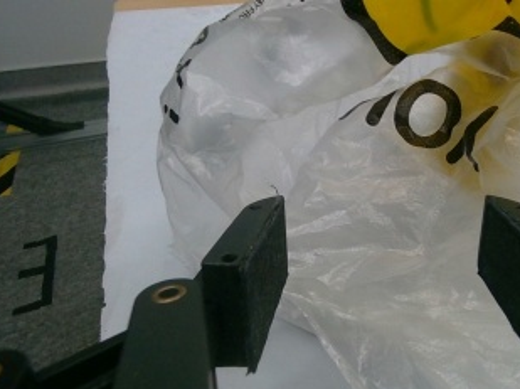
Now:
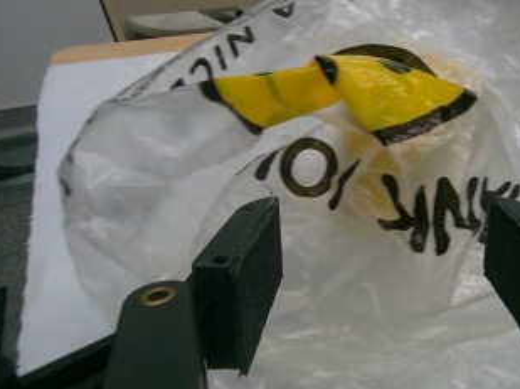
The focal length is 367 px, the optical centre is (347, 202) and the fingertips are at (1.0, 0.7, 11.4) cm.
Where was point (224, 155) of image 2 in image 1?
[344, 90]
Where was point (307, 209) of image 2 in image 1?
[422, 161]
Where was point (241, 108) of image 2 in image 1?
[385, 28]
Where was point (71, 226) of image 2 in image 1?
[168, 160]
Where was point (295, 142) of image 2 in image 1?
[413, 85]
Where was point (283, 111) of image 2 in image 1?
[428, 38]
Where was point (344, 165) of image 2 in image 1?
[469, 114]
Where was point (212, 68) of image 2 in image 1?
out of view
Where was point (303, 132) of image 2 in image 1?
[419, 76]
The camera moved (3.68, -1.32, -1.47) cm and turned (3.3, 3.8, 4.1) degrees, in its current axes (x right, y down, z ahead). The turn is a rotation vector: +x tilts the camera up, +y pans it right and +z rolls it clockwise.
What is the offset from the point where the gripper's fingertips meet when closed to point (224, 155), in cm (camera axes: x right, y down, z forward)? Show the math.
Same point in image 1: (344, 90)
Lens distortion: small
Corrected for the turn = (344, 90) rotated by (-3.3, -3.8, -4.1) degrees = (313, 114)
Disparity in x = 313 - 224 = 89 px
Pixels from centre = 313 - 347 = -34 px
Depth = (focal length × move right - pixels from centre × move ahead) / disparity = (367 × 3.68 - (-34) × (-1.47)) / 89 = (1350.56 - 49.98) / 89 = 1300.58 / 89 = 14.6 cm
Right of the camera = (x - centre x) × depth / focal length = (224 - 347) × 14.6 / 367 = -4.9 cm
Down from the camera = (y - centre y) × depth / focal length = (155 - 202) × 14.6 / 367 = -1.9 cm
From the fingertips = (right, down, depth) - fingertips = (-4.9, -1.9, 14.6) - (1.0, 0.7, 11.4) = (-5.9, -2.6, 3.2) cm
Between the fingers? no
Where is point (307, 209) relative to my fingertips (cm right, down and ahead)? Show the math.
Same point in image 1: (422, 161)
Lens distortion: small
Corrected for the turn = (422, 161) rotated by (-3.3, -3.8, -4.1) degrees = (394, 178)
Disparity in x = 394 - 307 = 87 px
Pixels from centre = 394 - 347 = 47 px
Depth = (focal length × move right - pixels from centre × move ahead) / disparity = (367 × 3.68 - 47 × (-1.47)) / 87 = (1350.56 - (-69.09)) / 87 = 1419.65 / 87 = 16.3 cm
Right of the camera = (x - centre x) × depth / focal length = (307 - 347) × 16.3 / 367 = -1.8 cm
Down from the camera = (y - centre y) × depth / focal length = (209 - 202) × 16.3 / 367 = 0.3 cm
From the fingertips = (right, down, depth) - fingertips = (-1.8, 0.3, 16.3) - (1.0, 0.7, 11.4) = (-2.8, -0.4, 4.9) cm
Between the fingers? no
